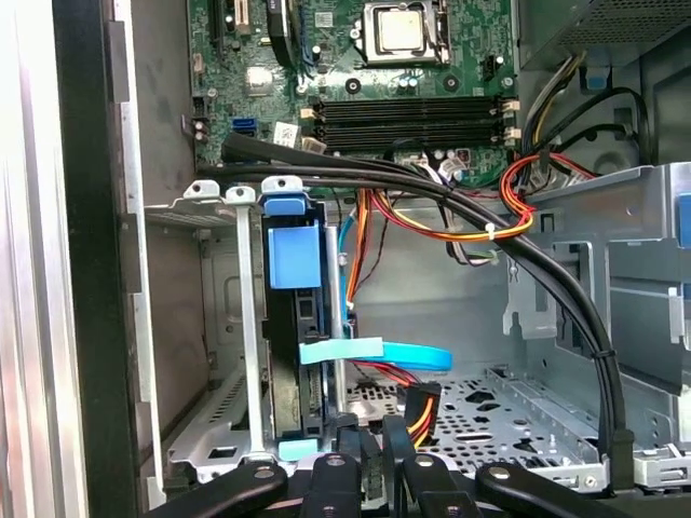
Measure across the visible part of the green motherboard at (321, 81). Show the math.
Actual span ~ 24.4 cm
Opposite edges: (192, 81), (513, 81)
Span in the image = 513 - 192 = 321 px
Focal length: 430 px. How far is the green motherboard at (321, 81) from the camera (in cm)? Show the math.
Distance from the camera = focal length * actual span / span in the image = 430 * 24.4 / 321 = 32.7 cm
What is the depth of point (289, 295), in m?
0.188
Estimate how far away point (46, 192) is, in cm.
33.2
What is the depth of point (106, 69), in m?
0.162
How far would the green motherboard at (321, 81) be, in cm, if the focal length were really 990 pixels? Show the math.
Distance from the camera = focal length * actual span / span in the image = 990 * 24.4 / 321 = 75.3 cm
